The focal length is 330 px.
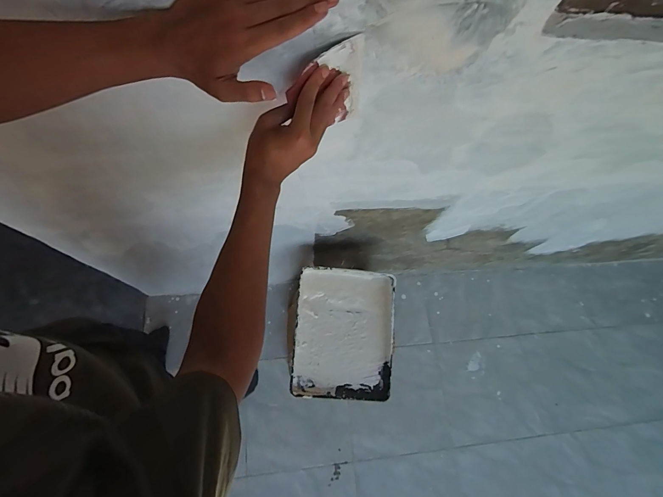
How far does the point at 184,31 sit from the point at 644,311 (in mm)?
1998

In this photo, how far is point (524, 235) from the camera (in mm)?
1097

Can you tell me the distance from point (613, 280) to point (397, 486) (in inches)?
52.72

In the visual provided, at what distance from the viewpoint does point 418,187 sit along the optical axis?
724 mm

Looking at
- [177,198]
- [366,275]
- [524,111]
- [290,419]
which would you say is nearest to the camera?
[524,111]

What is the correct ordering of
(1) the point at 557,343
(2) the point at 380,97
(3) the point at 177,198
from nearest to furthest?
(2) the point at 380,97 → (3) the point at 177,198 → (1) the point at 557,343

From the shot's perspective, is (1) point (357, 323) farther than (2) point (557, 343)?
No

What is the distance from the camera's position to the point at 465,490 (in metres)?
1.217

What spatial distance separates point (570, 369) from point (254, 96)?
160.8 centimetres

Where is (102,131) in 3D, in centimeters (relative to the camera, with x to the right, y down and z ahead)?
(-33.0, -16.8, 47.4)

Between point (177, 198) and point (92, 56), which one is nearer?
point (92, 56)

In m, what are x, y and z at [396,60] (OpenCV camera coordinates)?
(0.080, -0.231, 0.404)

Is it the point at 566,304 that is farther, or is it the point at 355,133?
the point at 566,304

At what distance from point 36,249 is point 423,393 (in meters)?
1.725

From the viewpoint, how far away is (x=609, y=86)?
473mm

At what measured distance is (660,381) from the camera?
1.342 meters

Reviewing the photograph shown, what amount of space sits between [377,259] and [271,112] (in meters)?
0.879

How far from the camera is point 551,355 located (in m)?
1.370

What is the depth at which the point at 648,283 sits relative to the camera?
1536 mm

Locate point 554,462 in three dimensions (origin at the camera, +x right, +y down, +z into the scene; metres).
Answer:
(0.847, 0.812, 1.249)

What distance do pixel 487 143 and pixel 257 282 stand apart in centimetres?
46.9

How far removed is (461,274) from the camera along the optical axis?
1.511m

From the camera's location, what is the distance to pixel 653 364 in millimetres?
1373
